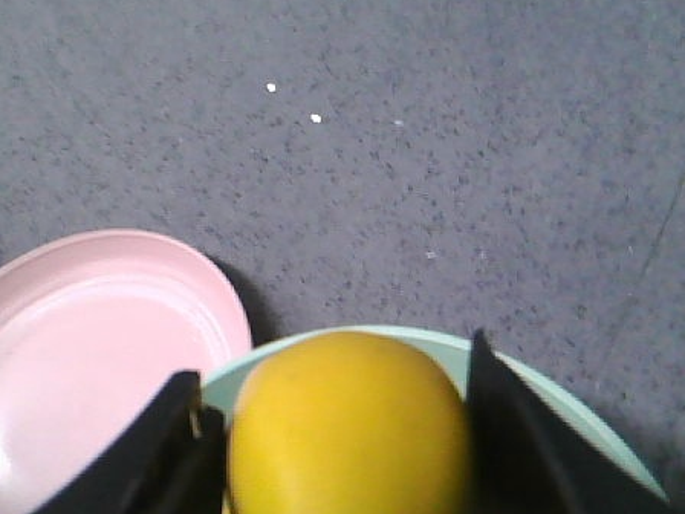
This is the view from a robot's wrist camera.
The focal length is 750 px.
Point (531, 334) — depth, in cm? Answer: 35.0 cm
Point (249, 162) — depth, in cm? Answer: 44.9 cm
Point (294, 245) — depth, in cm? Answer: 40.8 cm
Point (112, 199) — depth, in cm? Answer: 45.9 cm
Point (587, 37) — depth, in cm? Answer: 43.9 cm
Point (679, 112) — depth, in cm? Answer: 39.6 cm
